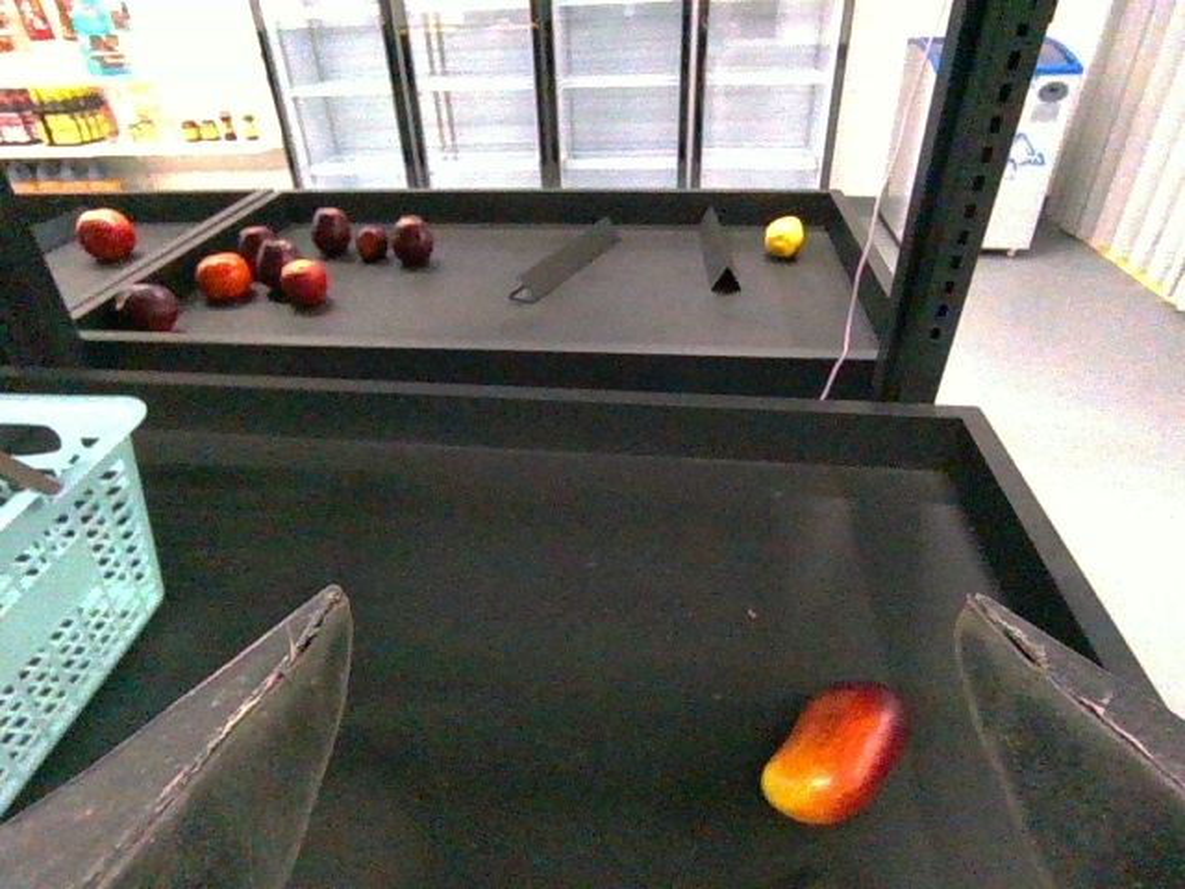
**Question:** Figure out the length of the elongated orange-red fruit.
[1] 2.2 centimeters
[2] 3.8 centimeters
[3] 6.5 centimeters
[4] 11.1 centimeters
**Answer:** 4

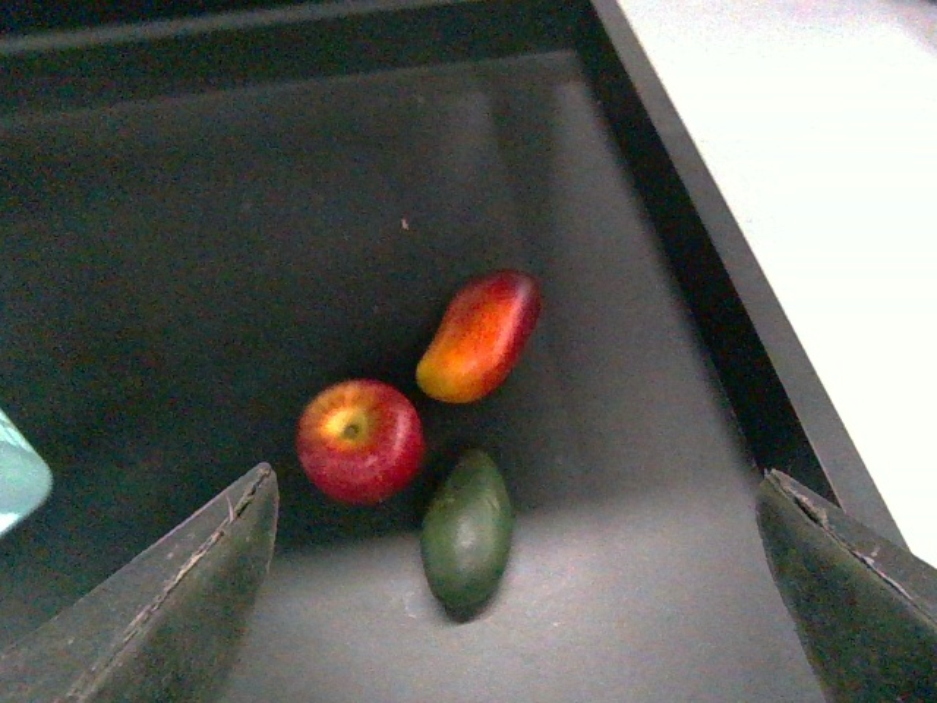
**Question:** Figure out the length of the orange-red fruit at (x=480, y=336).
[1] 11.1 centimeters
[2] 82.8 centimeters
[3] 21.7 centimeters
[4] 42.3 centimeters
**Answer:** 1

